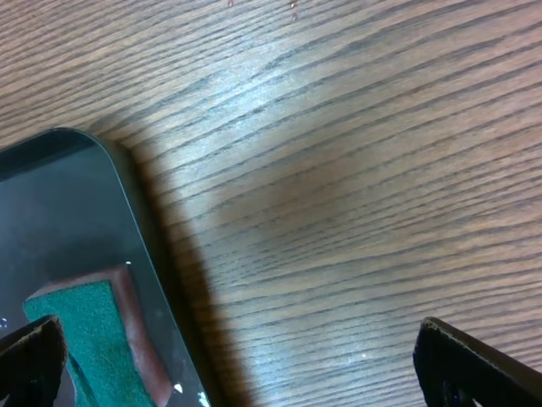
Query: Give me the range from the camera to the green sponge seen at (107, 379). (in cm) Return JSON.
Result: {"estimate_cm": 20.9}
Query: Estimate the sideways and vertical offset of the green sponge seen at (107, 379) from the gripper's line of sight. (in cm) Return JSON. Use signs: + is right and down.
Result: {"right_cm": -7.5, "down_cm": 10.8}
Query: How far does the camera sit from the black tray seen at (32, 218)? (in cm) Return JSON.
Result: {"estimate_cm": 22.4}
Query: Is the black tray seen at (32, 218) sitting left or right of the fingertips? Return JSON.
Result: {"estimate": "left"}
